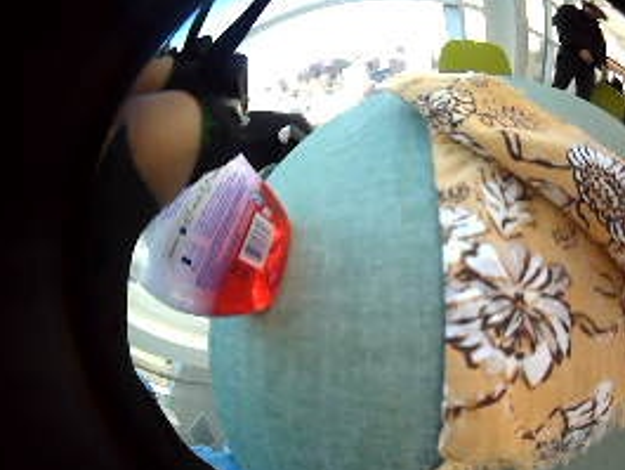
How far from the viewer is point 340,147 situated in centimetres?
22.5

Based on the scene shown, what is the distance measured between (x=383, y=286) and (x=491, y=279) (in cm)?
6.0

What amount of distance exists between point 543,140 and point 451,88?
4.44 inches

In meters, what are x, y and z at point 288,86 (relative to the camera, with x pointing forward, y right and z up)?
(2.193, -0.533, 1.970)

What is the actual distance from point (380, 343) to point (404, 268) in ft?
0.147

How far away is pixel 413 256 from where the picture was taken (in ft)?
0.327

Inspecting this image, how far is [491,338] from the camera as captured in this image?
50mm

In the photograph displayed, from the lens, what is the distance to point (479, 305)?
0.061 meters

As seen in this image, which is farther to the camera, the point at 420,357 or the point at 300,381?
the point at 300,381

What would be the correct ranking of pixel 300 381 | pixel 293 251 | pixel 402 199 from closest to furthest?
pixel 300 381 < pixel 402 199 < pixel 293 251

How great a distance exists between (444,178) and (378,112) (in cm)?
19.3

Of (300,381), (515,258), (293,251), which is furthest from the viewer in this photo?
(293,251)

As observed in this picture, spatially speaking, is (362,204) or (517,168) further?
(362,204)

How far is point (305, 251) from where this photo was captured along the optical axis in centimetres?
15.6

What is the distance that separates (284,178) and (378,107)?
18.2 cm

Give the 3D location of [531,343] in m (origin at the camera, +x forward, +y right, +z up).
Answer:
(0.034, 0.089, -0.051)

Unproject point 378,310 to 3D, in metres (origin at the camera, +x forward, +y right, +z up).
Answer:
(0.096, 0.034, -0.042)

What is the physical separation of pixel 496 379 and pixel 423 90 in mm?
237

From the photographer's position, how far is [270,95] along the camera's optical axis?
2264mm

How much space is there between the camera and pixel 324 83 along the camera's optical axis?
2073 millimetres

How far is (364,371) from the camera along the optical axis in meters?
0.082

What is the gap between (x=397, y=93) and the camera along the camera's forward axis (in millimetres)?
174

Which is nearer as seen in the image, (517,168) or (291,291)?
(517,168)
